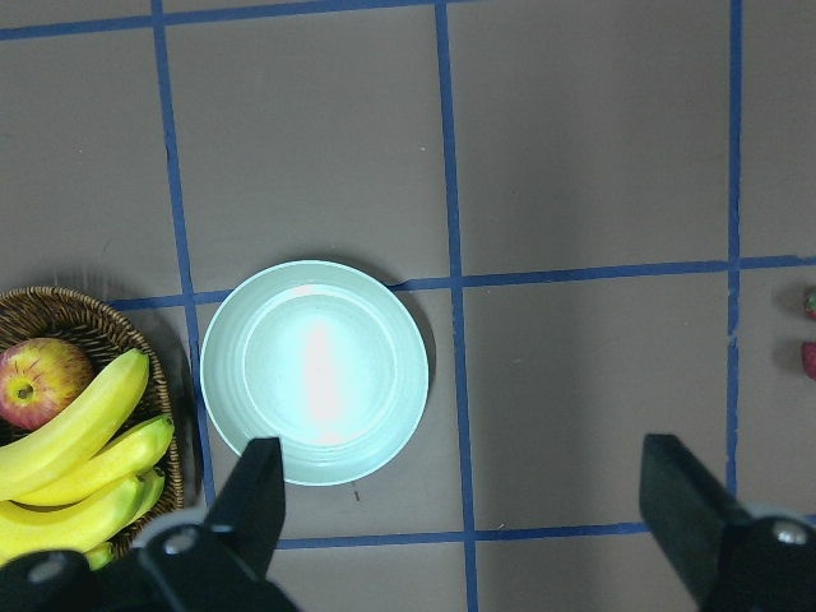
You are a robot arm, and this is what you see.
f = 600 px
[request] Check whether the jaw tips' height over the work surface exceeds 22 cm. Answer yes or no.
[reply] yes
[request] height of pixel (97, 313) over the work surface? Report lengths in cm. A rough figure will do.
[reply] 3 cm
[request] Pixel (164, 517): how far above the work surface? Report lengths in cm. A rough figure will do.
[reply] 4 cm
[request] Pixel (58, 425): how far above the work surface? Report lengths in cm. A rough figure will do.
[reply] 8 cm
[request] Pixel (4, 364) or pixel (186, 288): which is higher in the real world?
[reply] pixel (4, 364)
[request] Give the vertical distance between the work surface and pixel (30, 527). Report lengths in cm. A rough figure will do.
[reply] 9 cm
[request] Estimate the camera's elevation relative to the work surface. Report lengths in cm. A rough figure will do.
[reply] 52 cm
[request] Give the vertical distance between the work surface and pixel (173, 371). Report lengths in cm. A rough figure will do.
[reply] 0 cm
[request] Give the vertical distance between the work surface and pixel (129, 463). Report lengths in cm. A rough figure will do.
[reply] 7 cm
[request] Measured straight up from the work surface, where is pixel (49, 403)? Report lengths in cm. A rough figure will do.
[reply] 7 cm
